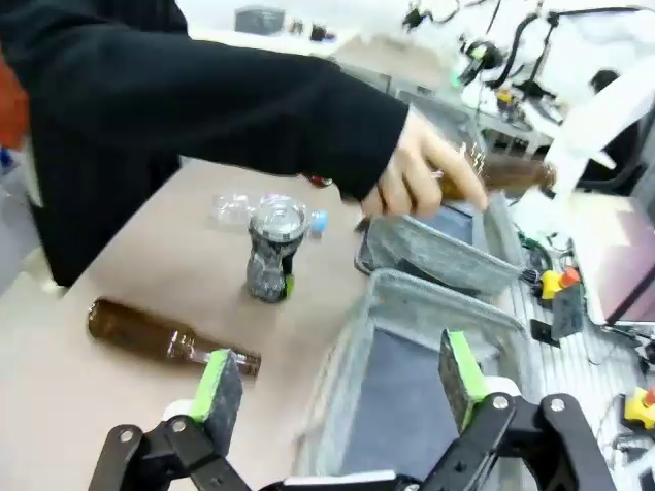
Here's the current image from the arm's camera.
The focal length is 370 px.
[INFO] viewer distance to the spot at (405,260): 48.9 centimetres.
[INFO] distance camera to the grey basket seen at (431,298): 44.4 centimetres.
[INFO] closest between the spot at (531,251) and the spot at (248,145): The spot at (248,145).
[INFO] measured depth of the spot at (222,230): 54.1 centimetres.
